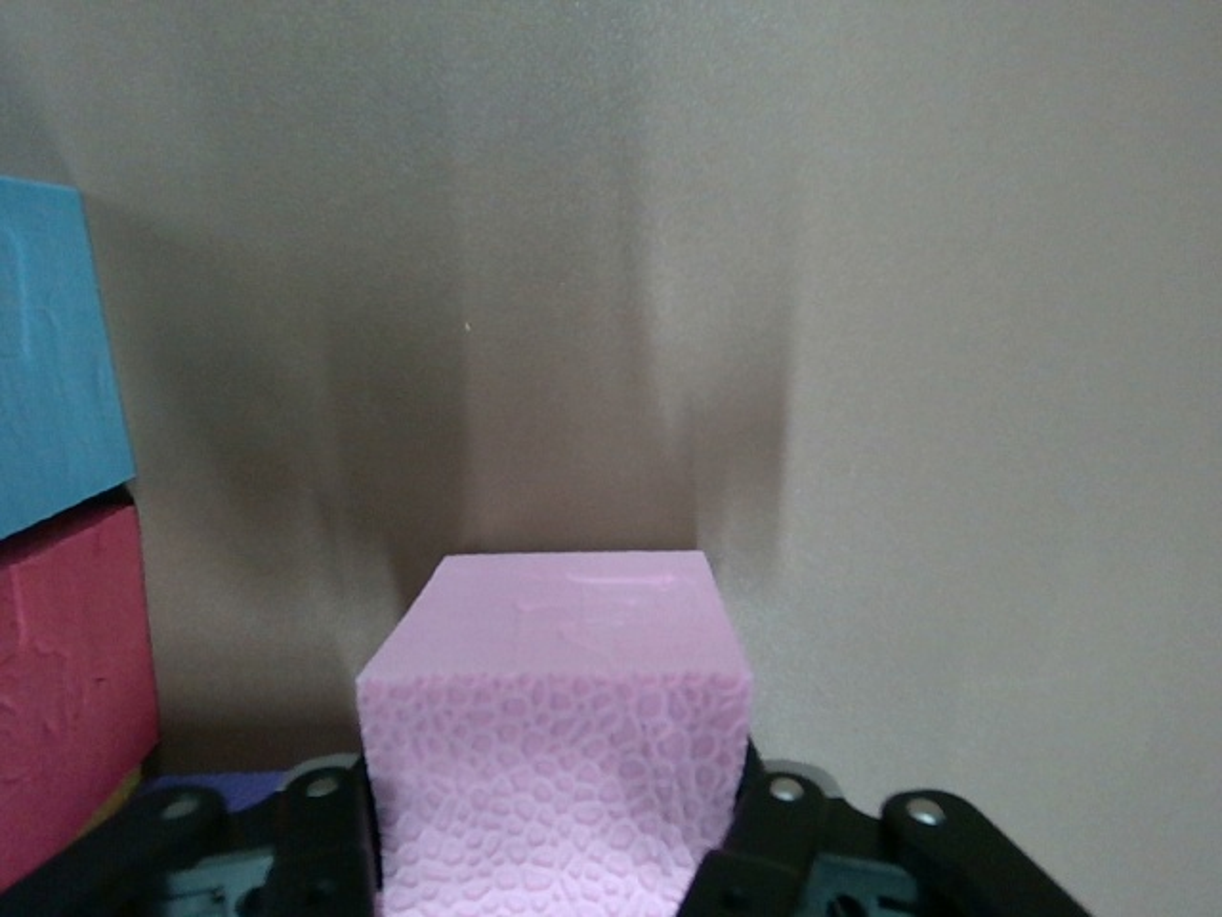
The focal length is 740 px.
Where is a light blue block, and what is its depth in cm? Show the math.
Pixel: (65, 449)
Edge pixels: (66, 188), (66, 507)
Size in pixels = 507 - 188 = 319 px
Physical size ≈ 6.3 cm
Depth = focal length · physical size / size in pixels = 740 · 6.3 / 319 = 14.6 cm
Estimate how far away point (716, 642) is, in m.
0.121
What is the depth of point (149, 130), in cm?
14.6
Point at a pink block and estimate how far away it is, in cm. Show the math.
Pixel: (554, 702)
Edge pixels: (363, 734), (747, 734)
Size in pixels = 747 - 363 = 384 px
Physical size ≈ 5.9 cm
Depth = focal length · physical size / size in pixels = 740 · 5.9 / 384 = 11.4 cm
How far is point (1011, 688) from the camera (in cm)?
18.8
